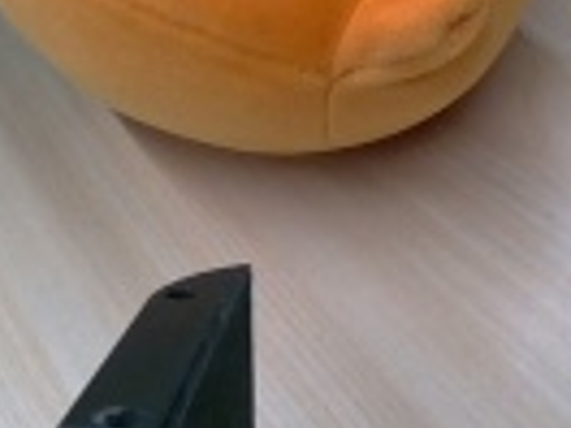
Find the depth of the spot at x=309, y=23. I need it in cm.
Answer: I'd estimate 19 cm.
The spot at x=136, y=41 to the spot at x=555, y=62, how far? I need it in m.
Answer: My estimate is 0.12 m.
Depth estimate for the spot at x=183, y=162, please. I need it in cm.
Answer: Estimated at 26 cm.
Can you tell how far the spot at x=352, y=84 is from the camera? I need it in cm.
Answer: I'd estimate 19 cm.
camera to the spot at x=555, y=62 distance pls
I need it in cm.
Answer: That's 25 cm.
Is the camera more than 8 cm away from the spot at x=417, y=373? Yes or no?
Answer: Yes
